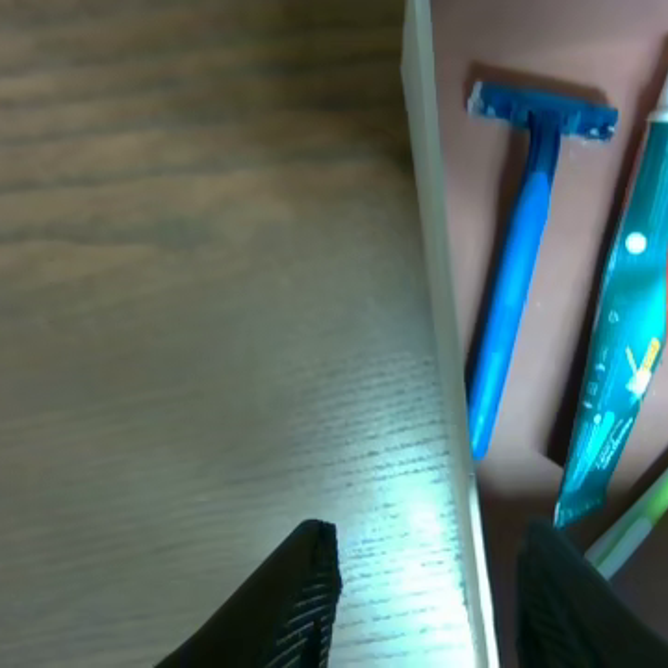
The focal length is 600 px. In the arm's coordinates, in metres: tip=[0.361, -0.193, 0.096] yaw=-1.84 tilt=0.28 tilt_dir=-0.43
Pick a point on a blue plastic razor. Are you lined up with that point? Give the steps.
Blue plastic razor: at (509, 295)
Going straight down, the gripper lands at: (395, 379)
Error right in the picture: about 0.034 m
Error up in the picture: about 0.029 m
Picture right, in the arm's axes = (cos(yaw), sin(yaw)) = (cos(-1.84), sin(-1.84)) = (-0.266, -0.964)
Picture up, in the arm's axes = (-sin(yaw), cos(yaw)) = (0.964, -0.266)
Move = error right * picture right + error up * picture up = 0.034 * (-0.266, -0.964) + 0.029 * (0.964, -0.266) = (0.019, -0.040) m
New position = tip + move = (0.361, -0.193) + (0.019, -0.040) = (0.380, -0.233) m
Length of the move = sqrt(0.019^2 + (-0.040)^2) = 0.044 m
Lined up (within 0.02 m)? 0.044 >= 0.02, so no
